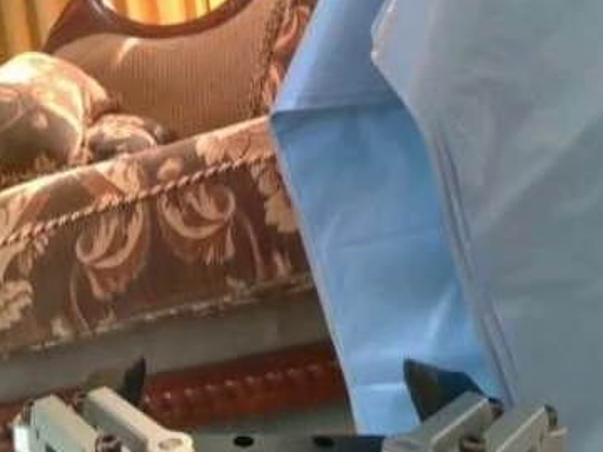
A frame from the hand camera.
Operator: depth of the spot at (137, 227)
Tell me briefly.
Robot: The spot at (137, 227) is at a depth of 906 mm.
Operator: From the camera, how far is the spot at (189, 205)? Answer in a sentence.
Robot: The photo places the spot at (189, 205) at a depth of 908 mm.
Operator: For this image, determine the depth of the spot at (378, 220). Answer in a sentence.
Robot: The camera is separated from the spot at (378, 220) by 268 mm.
